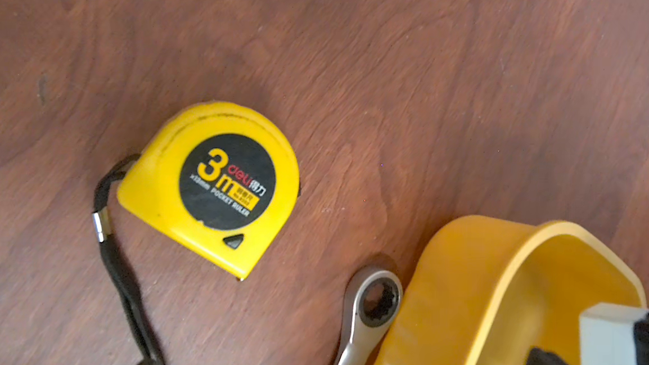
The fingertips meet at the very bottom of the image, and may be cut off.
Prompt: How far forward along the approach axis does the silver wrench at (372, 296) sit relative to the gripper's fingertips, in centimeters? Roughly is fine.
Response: 9 centimeters

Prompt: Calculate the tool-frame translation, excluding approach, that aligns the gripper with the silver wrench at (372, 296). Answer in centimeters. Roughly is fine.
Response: Right: 1 centimeter and down: 8 centimeters

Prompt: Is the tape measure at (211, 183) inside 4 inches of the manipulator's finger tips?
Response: Yes

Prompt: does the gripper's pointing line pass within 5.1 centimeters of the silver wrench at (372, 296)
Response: No

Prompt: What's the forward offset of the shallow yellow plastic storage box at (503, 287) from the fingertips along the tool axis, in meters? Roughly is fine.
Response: 0.06 meters

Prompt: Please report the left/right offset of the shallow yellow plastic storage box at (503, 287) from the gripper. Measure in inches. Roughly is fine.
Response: Right: 3 inches

